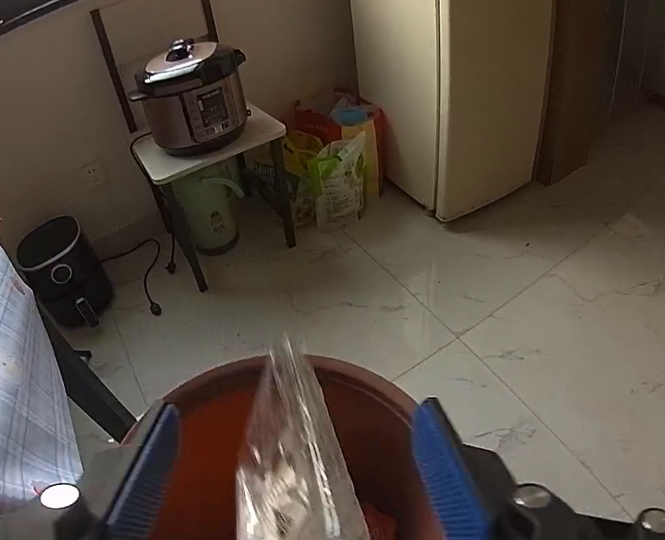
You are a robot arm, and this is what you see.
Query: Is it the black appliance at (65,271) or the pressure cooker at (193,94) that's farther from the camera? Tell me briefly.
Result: Looks like the black appliance.
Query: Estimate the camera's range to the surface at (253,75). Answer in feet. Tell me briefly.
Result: Roughly 4.9 ft.
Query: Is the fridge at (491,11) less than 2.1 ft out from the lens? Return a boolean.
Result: false
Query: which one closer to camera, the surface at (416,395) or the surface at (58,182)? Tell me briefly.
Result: the surface at (416,395)
